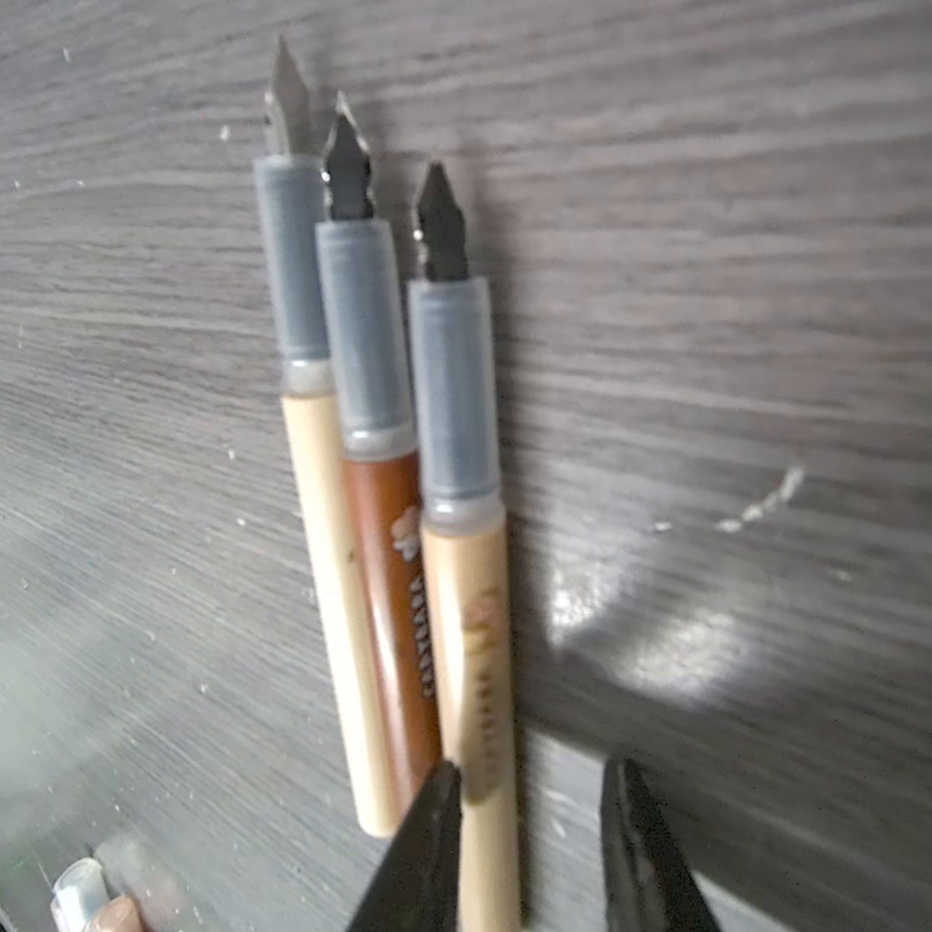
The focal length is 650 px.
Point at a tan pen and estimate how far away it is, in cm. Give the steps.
Position in the image: (452, 323)
Edges: (426, 573), (506, 568)
Apparent span = √((506 - 426)² + (573 - 568)²) = 80 px
Real span ≈ 1.1 cm
Distance = focal length × real span / apparent span = 650 × 1.1 / 80 = 8.9 cm
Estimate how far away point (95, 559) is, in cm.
19.1
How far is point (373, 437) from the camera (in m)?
0.097
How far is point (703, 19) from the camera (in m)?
0.065
